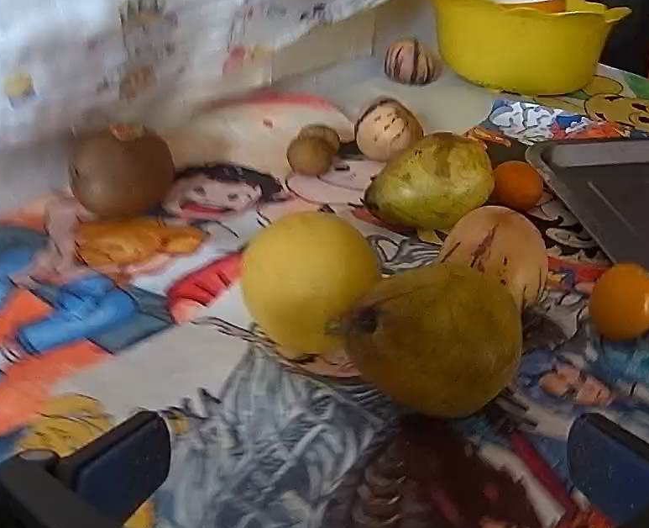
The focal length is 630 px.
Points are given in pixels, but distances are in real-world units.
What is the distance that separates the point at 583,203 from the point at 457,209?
0.107 m

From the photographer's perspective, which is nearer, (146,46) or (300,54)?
(146,46)

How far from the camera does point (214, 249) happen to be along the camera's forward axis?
318mm

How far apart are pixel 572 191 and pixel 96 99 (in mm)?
300

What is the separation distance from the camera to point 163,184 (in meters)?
0.353

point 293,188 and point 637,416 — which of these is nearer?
point 637,416

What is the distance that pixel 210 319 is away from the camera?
10.69 inches

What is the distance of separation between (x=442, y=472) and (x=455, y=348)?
42 mm

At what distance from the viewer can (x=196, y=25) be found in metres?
0.348

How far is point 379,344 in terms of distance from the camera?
195 mm

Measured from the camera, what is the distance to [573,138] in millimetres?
439

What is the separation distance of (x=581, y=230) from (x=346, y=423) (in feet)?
0.708

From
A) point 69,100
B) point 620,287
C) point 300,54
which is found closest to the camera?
point 620,287

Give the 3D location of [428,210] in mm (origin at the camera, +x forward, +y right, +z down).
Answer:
(327, 55, -28)

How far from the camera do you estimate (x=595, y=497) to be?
11.6 centimetres

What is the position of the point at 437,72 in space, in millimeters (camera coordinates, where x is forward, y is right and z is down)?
(629, 118, -202)

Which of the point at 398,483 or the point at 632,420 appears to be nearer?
the point at 398,483

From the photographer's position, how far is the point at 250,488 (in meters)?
0.181

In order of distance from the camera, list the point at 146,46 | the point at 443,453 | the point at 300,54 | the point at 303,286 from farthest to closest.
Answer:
the point at 300,54 → the point at 146,46 → the point at 303,286 → the point at 443,453

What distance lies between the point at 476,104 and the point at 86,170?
0.370 meters

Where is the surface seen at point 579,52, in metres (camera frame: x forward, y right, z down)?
(0.543, 0.245, -0.206)

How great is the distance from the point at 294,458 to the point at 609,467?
0.360 ft

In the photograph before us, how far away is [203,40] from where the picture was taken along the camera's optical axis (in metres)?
0.364
